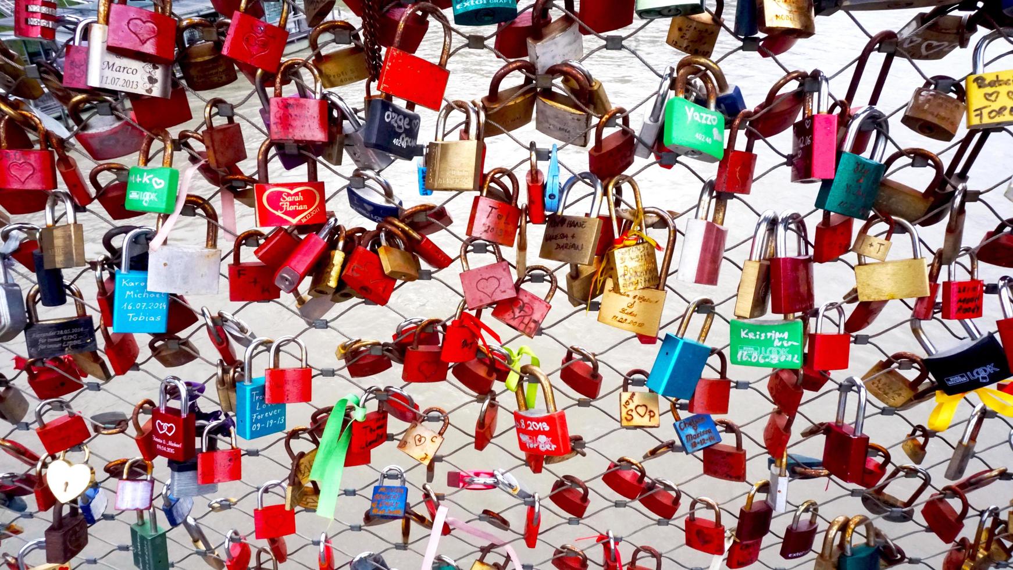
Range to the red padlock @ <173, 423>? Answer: 78.6 cm
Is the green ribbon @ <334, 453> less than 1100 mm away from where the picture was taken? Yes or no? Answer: yes
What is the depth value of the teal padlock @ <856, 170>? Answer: 66.3 cm
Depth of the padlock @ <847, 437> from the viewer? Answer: 74.2 cm
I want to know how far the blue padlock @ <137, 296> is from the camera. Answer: 73.0 cm
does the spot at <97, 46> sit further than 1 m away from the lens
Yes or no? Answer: no
